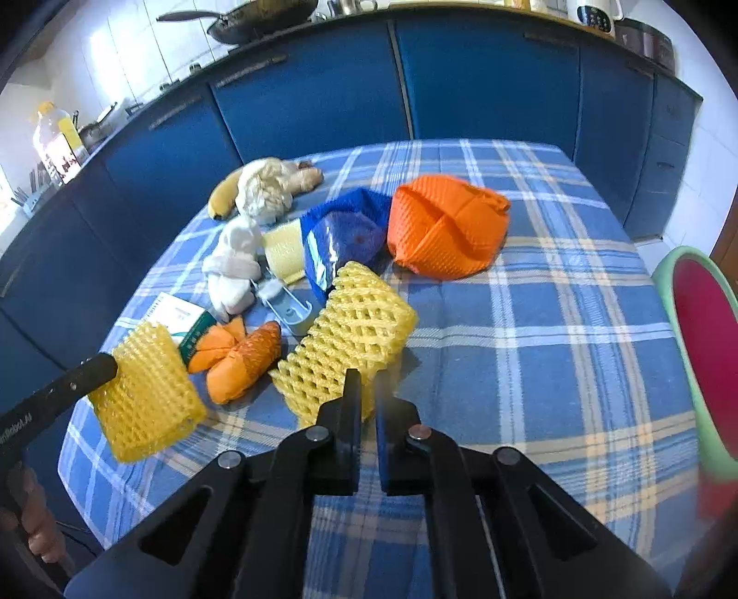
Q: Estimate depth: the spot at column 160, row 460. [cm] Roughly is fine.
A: 13 cm
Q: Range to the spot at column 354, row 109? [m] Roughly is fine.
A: 0.48 m
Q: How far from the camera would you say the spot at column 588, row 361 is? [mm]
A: 123 mm
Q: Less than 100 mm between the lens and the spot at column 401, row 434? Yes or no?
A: yes
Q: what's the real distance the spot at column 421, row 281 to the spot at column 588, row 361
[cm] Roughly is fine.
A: 12 cm
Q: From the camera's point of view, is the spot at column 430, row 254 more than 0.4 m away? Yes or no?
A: no
